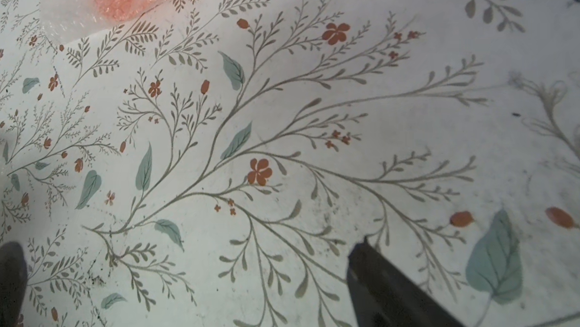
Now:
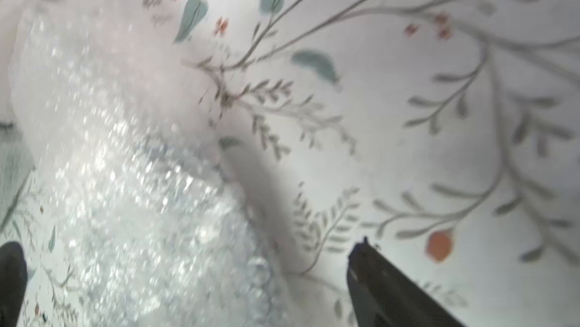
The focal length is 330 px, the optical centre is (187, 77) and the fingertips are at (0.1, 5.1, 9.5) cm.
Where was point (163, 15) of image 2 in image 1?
[69, 184]
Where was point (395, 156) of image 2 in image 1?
[215, 301]
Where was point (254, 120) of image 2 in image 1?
[132, 277]
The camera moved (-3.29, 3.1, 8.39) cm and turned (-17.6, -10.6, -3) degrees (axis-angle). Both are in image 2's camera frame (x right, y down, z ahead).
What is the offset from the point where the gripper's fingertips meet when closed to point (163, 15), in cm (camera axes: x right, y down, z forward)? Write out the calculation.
Match in image 1: (69, 184)
Lens distortion: small, but non-square pixels can throw off triangulation
Depth ≈ 23.5 cm
Right of the camera ≈ -1.7 cm
Down from the camera ≈ -4.1 cm
From the fingertips = (right, down, depth) - fingertips = (-1.7, -4.1, 23.5) - (0.1, 5.1, 9.5) = (-1.8, -9.2, 14.0) cm
Between the fingers? no
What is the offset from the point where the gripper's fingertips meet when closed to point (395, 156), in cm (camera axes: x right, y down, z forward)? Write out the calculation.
Match in image 1: (215, 301)
Lens distortion: small
With the camera's turn undone = (215, 301) rotated by (17.6, 10.6, 3) degrees = (262, 181)
Shift in x = 262 - 395 = -133 px
Pixels from centre = 262 - 187 = 75 px
Depth = (focal length * move right - pixels from centre * move ahead) / shift = (330 * (-3.29) - 75 * 8.39) / (-133) = (-1085.7 - 629.25) / (-133) = -1714.95 / (-133) = 12.9 cm
Right of the camera ≈ 8.2 cm
Down from the camera ≈ 2.9 cm
From the fingertips = (right, down, depth) - fingertips = (8.2, 2.9, 12.9) - (0.1, 5.1, 9.5) = (8.1, -2.2, 3.4) cm
Between the fingers? no
